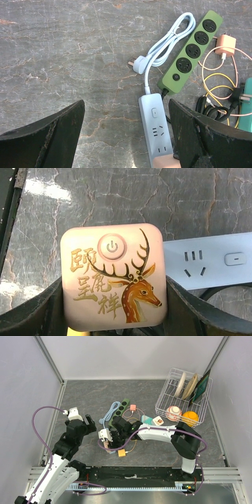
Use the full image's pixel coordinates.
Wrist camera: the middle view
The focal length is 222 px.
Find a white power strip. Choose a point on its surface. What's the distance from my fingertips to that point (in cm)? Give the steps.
Where the fingertips would meet: pixel (116, 282), depth ≈ 14.9 cm
White power strip: pixel (228, 260), depth ≈ 18.8 cm
Forward = object depth − fingertip depth = 18.8 − 14.9 = 3.9 cm
Right of the fingertips ≈ 9.5 cm
Down from the fingertips ≈ -1.4 cm
Distance = √(forward² + right² + down²) = √(3.9² + 9.5² + (-1.4)²) = 10.4 cm
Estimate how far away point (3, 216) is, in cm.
20.8
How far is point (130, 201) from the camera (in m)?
0.213
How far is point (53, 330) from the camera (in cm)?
10.7
